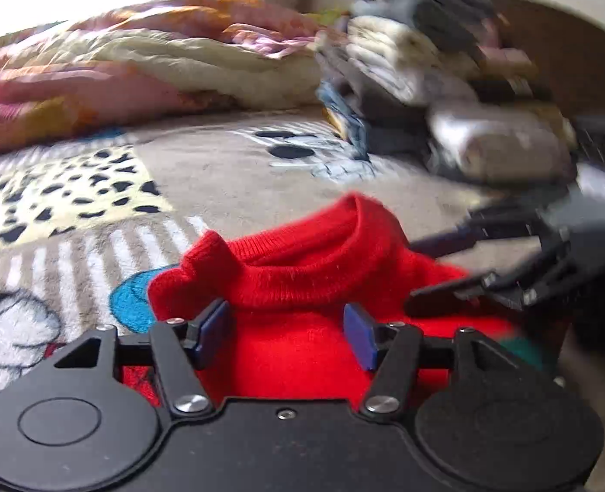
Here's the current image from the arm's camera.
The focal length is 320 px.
- 30 cm: is the point at (123, 316) farther than that from the camera?
= no
- ok so the point at (201, 84) and the point at (336, 154), which one is further away from the camera in this shot
= point at (201, 84)
- What is the distance between the camera and the cartoon-print blanket @ (208, 172), in cm?
= 35.5
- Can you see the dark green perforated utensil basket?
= no
